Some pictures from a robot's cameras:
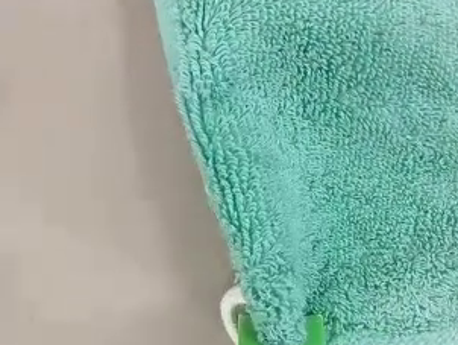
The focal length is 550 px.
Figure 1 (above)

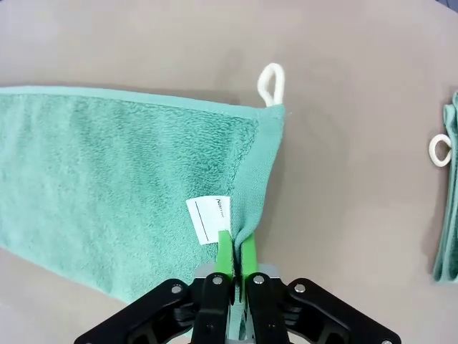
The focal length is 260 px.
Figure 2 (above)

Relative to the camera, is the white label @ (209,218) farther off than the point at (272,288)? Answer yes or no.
Yes
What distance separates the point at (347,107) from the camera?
About 17.6 centimetres
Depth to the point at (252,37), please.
About 16.9 centimetres
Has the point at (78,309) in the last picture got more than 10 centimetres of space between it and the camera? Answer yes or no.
Yes
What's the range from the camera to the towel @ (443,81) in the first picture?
About 13.1 centimetres
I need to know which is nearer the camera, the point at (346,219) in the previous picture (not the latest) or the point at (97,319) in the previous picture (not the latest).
The point at (346,219) in the previous picture (not the latest)
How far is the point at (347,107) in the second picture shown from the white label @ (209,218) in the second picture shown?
About 12.9 centimetres
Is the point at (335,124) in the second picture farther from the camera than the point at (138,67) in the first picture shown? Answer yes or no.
Yes
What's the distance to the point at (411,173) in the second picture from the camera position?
About 18.3 centimetres
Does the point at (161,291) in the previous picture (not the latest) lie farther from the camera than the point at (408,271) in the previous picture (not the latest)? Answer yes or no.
Yes
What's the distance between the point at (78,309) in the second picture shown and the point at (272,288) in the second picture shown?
About 25.8 centimetres
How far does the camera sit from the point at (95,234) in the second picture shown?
About 18.7 centimetres
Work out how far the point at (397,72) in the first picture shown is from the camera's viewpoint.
About 13.1 centimetres
